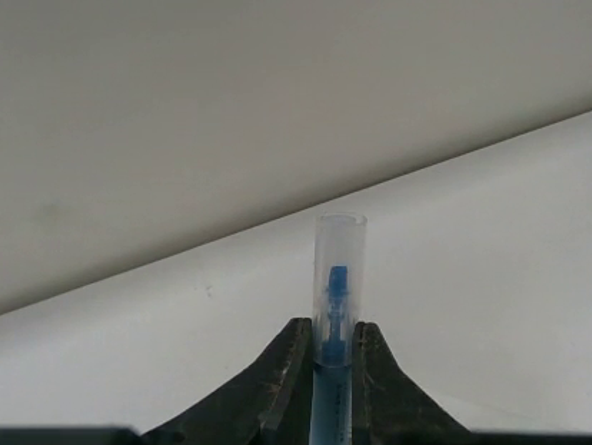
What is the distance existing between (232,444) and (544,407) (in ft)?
1.21

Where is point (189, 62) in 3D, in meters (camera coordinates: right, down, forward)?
(-0.063, -0.095, 0.350)

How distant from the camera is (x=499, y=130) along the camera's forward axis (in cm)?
51.5

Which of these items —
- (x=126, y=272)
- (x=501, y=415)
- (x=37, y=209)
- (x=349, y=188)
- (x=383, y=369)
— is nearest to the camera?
(x=383, y=369)

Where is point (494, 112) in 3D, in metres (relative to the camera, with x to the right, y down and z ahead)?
(0.176, -0.098, 0.491)

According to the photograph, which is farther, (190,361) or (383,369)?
(190,361)

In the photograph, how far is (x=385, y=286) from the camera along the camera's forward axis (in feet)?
1.44

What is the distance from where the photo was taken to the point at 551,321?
409 millimetres

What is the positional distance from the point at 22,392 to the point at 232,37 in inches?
11.55

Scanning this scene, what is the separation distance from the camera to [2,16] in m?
0.29

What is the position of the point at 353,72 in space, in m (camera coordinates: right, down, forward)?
(0.041, -0.105, 0.400)

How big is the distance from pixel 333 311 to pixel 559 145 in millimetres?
451

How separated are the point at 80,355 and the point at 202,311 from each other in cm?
9.5

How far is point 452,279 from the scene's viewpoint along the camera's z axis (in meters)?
0.44

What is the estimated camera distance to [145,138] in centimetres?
38.1

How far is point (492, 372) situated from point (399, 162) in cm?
20.3

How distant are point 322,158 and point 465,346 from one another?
18.6 centimetres

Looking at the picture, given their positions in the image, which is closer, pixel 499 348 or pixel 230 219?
pixel 499 348

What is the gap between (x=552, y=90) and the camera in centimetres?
49.8

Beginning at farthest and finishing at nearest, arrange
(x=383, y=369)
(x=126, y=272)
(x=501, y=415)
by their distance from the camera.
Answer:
(x=126, y=272)
(x=501, y=415)
(x=383, y=369)

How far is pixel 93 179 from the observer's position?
0.39 m

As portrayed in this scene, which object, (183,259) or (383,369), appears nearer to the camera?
(383,369)

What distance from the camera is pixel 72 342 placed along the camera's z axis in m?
0.44
